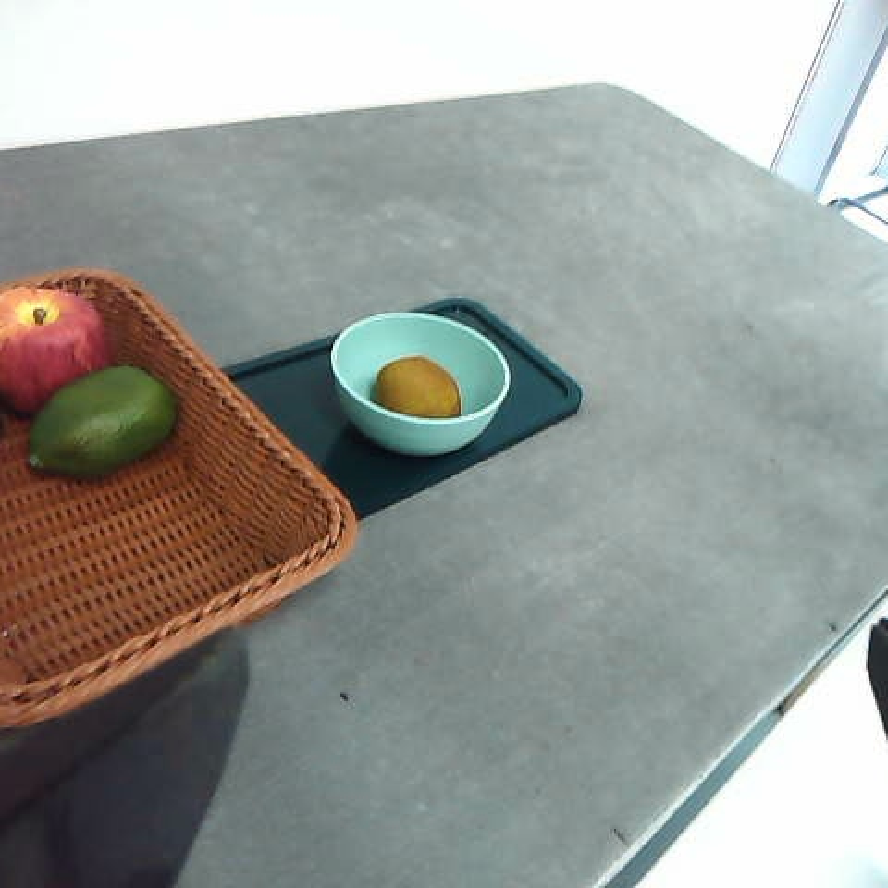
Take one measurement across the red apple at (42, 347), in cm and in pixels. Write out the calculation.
True size: about 6.8 cm
Endpoints: (5, 289), (66, 384)
Apparent size = sqrt((66 - 5)^2 + (384 - 289)^2) = 113 px
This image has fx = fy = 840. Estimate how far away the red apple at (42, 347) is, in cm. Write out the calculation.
Distance from the camera = focal length * true size / apparent size = 840 * 6.8 / 113 = 50.5 cm
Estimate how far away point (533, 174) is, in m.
0.970
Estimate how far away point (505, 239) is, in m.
0.845
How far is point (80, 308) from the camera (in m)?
0.498
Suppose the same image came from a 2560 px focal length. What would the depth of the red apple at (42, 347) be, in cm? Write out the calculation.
Distance from the camera = focal length * true size / apparent size = 2560 * 6.8 / 113 = 154.1 cm
